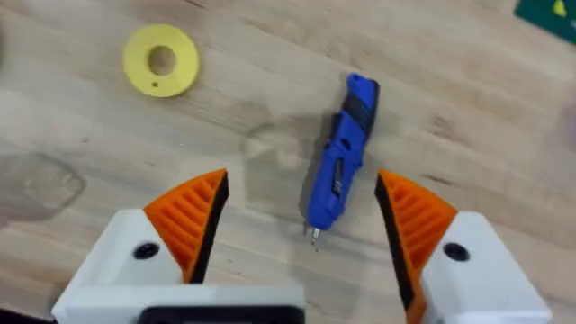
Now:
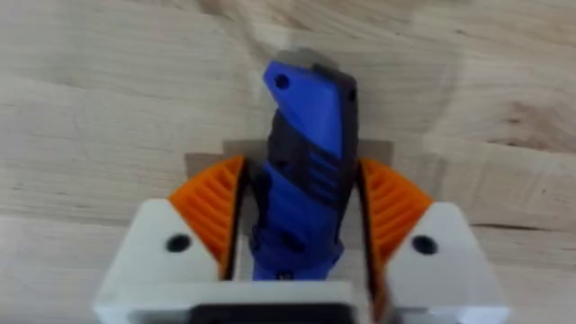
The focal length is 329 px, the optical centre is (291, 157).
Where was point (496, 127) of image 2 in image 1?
[430, 125]
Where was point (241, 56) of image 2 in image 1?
[334, 73]
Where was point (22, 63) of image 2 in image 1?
[250, 57]
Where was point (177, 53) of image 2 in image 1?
[310, 67]
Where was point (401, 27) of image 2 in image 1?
[394, 76]
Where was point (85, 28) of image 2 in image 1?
[279, 51]
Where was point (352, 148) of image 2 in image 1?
[374, 110]
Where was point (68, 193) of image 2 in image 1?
[241, 116]
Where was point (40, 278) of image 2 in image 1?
[204, 160]
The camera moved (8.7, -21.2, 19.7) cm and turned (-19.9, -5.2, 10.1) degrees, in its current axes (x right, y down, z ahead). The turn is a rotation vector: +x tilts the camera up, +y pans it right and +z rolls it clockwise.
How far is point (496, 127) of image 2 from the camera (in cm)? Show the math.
Match in image 1: (430, 125)
Lens distortion: small
With the camera's turn undone = (430, 125) rotated by (19.9, 5.2, -10.1) degrees = (466, -36)
Disparity in y = -36 − 127 = -163 px
Pixels from centre = -36 − 157 = -193 px
Depth = (focal length × move down − pixels from centre × move ahead) / disparity = (329 × (-21.2) − (-193) × 19.7) / (-163) = (-6974.8 − (-3802.1)) / (-163) = -3172.7 / (-163) = 19.5 cm
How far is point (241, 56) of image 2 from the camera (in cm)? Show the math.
Match in image 1: (334, 73)
Lens distortion: small
With the camera's turn undone = (334, 73) rotated by (19.9, 5.2, -10.1) degrees = (345, -80)
Disparity in y = -80 − 56 = -136 px
Pixels from centre = -80 − 157 = -237 px
Depth = (focal length × move down − pixels from centre × move ahead) / disparity = (329 × (-21.2) − (-237) × 19.7) / (-136) = (-6974.8 − (-4668.9)) / (-136) = -2305.9 / (-136) = 17.0 cm
